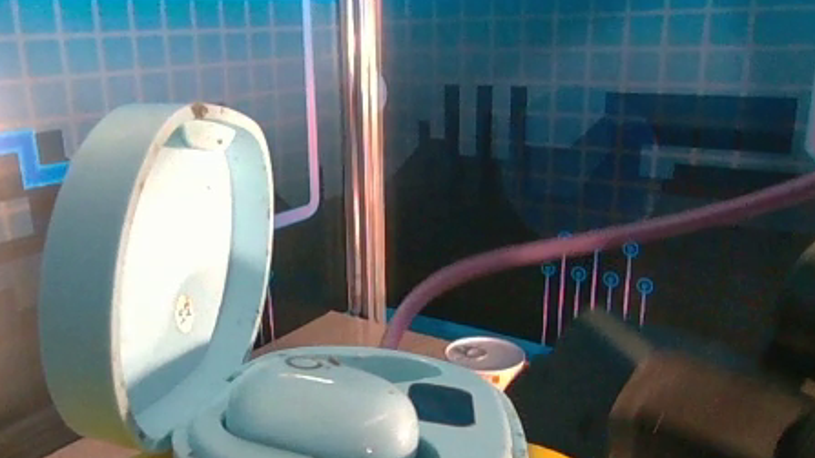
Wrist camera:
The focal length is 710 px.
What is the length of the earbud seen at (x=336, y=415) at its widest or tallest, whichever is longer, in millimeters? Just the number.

20

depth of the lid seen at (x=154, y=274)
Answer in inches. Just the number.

3.3

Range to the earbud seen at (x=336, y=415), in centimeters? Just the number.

7.1

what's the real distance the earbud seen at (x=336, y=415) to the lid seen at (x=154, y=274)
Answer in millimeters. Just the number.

28

